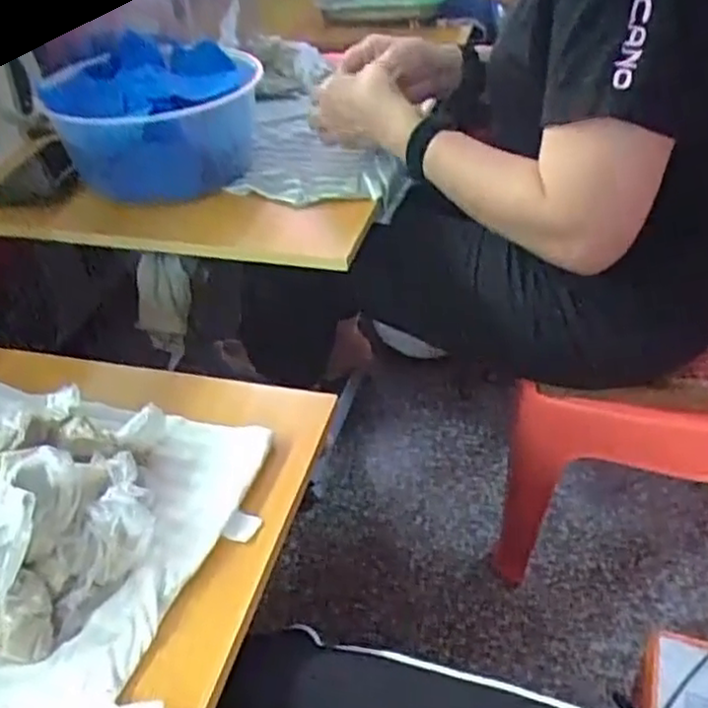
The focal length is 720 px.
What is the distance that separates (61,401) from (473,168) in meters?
0.38

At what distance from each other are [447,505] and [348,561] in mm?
183

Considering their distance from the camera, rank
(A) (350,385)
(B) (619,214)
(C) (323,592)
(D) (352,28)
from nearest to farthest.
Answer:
(B) (619,214) < (C) (323,592) < (A) (350,385) < (D) (352,28)

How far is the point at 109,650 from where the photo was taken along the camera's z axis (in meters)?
0.40

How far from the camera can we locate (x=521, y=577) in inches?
39.99

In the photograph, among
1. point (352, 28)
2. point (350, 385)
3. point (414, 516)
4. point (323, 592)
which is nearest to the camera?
point (323, 592)

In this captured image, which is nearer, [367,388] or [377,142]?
[377,142]

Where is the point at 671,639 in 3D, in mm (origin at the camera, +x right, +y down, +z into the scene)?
(312, 281, 710)

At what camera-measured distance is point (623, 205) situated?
580mm

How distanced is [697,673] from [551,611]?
0.29 meters

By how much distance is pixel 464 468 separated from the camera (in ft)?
3.83

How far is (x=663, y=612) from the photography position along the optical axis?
949 mm

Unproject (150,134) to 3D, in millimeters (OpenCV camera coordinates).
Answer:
(-197, -212, 699)

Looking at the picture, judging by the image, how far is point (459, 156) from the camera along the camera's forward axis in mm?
635

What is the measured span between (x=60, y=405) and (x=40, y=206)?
1.197 ft

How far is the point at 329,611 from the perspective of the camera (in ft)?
3.17

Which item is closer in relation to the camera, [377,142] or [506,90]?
[377,142]

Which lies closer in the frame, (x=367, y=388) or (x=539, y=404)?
(x=539, y=404)

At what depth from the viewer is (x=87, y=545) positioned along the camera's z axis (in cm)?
43.3

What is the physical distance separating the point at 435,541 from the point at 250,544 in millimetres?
650

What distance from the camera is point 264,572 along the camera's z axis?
46.4 centimetres

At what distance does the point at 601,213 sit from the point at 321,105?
29.7cm

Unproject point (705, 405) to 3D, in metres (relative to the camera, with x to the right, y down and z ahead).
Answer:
(0.370, 0.055, 0.760)
